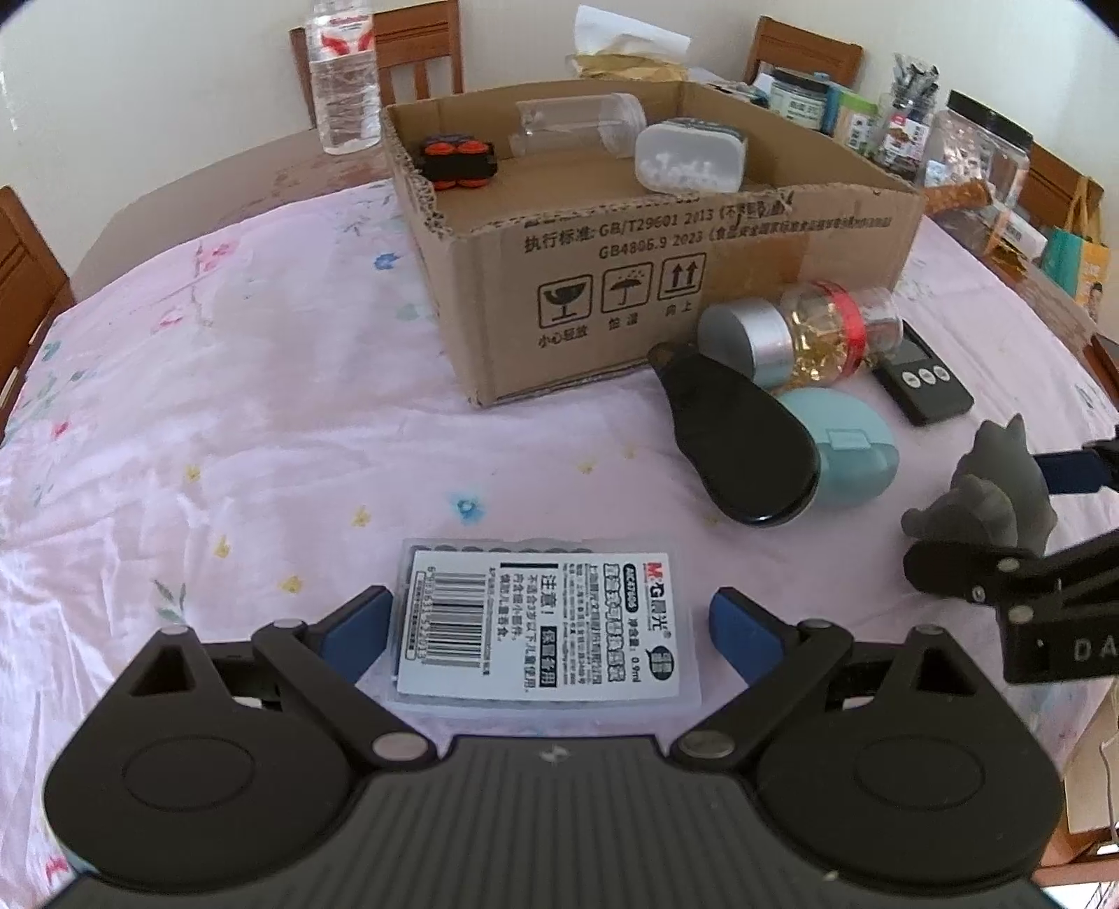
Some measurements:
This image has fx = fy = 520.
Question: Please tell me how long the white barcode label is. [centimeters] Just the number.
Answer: 7.6

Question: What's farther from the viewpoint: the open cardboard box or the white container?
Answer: white container

